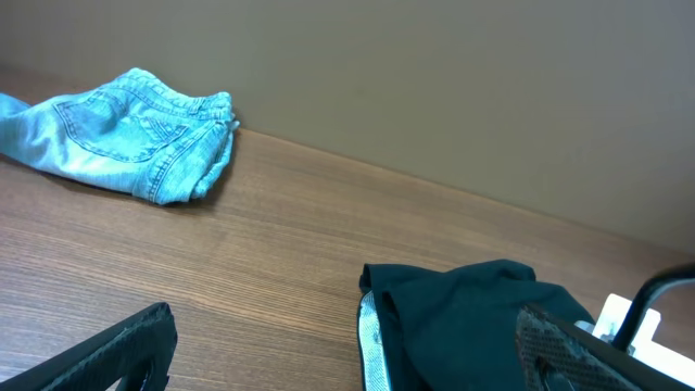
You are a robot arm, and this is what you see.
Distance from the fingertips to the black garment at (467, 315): 280 mm.
